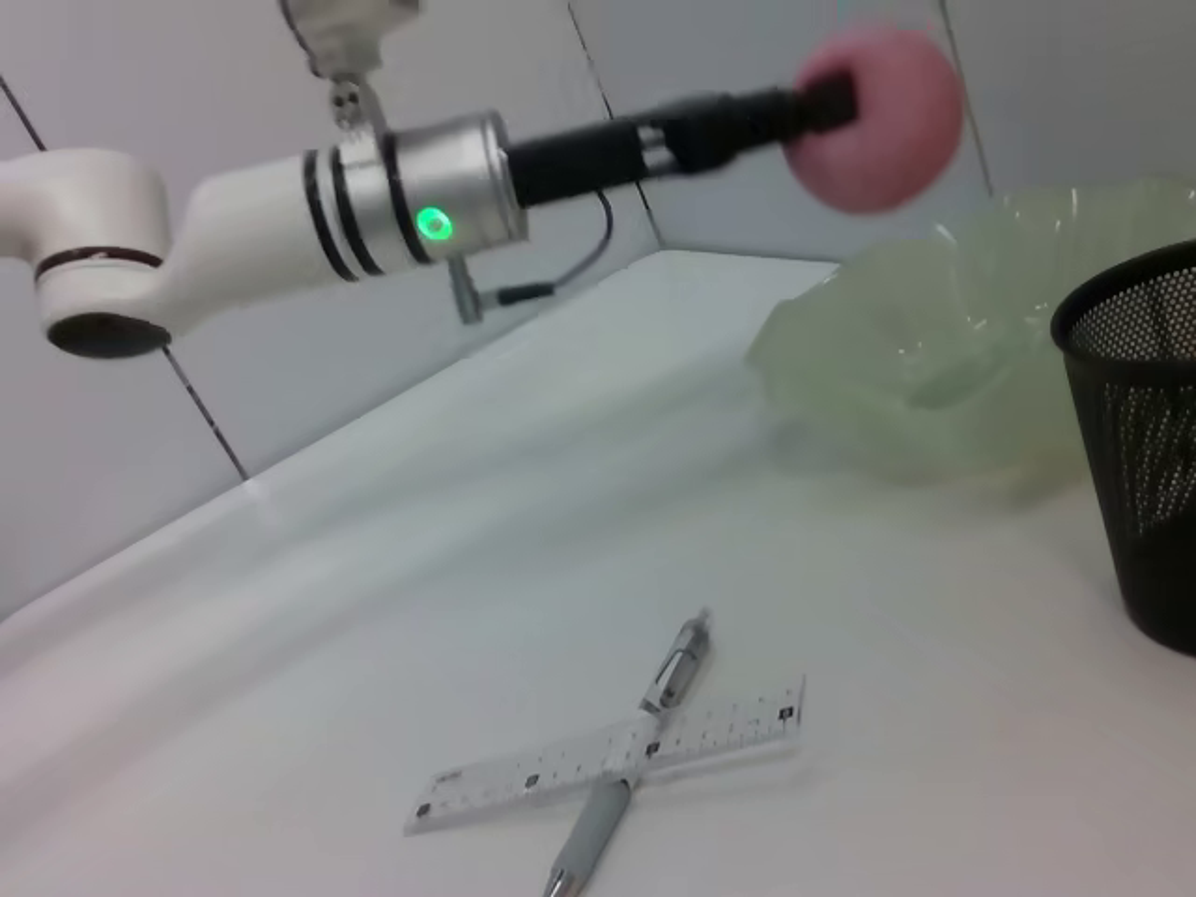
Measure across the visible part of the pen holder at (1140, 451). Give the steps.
Physical size ≈ 10.7 cm
Edges: (1123, 264), (1123, 597)
Size in the image = 597 − 264 = 333 px
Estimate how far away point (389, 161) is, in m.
0.46
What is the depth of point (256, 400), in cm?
86.8
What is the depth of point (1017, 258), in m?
0.58
